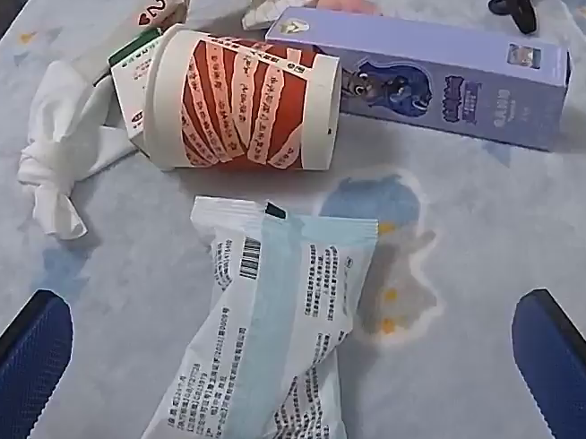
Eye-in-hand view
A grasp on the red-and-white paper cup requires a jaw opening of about 6 centimeters.
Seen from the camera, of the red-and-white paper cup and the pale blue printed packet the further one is the red-and-white paper cup.
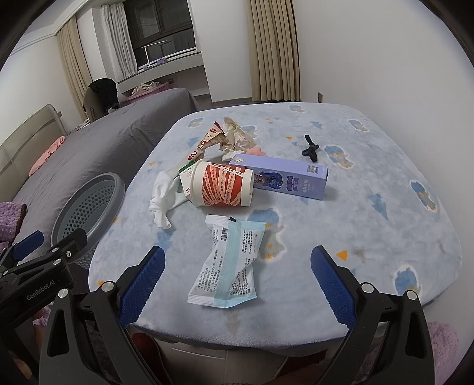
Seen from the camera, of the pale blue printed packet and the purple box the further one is the purple box.
